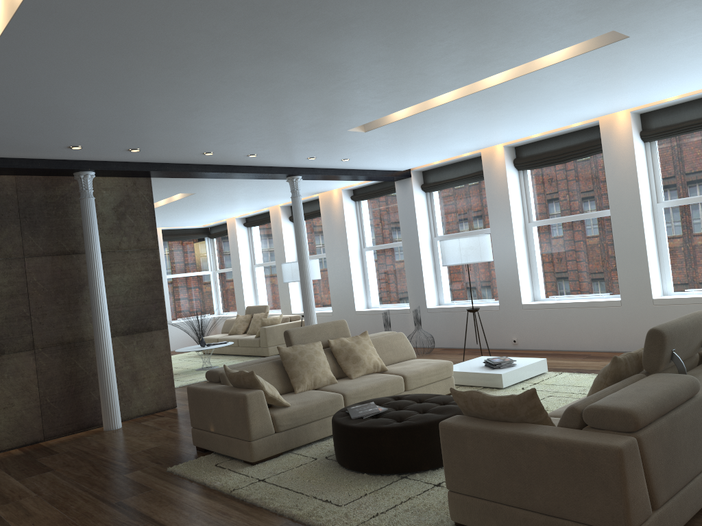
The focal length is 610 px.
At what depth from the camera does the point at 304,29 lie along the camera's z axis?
381 cm

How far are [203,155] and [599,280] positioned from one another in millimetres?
5465

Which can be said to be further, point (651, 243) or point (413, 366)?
point (651, 243)

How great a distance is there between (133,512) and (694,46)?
5.70 meters

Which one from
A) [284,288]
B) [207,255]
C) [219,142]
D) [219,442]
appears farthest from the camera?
[207,255]

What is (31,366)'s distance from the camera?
257 inches

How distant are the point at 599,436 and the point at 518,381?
3967mm

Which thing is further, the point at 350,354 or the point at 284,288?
the point at 284,288

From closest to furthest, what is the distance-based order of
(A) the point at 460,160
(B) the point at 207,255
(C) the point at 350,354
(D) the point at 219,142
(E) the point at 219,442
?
(E) the point at 219,442
(C) the point at 350,354
(D) the point at 219,142
(A) the point at 460,160
(B) the point at 207,255

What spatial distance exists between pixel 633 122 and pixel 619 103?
0.77 meters

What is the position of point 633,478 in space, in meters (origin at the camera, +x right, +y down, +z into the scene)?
(1.21, 0.92, 2.61)

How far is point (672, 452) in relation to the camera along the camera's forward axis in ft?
9.53

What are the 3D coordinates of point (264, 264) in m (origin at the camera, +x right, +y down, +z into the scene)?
(-2.02, 0.02, 14.26)

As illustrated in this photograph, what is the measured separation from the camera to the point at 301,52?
4.21 m

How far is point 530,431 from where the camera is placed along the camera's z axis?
2.91 m

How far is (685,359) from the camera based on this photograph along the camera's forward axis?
368 centimetres

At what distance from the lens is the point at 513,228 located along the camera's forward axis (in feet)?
29.1

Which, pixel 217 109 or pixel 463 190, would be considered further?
pixel 463 190

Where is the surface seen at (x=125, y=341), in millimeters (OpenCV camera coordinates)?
(-2687, 934, 7231)

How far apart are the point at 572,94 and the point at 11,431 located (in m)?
6.81

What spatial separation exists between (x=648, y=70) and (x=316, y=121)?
10.5 feet

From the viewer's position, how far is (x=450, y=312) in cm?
985

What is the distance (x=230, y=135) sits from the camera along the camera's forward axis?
6343 mm
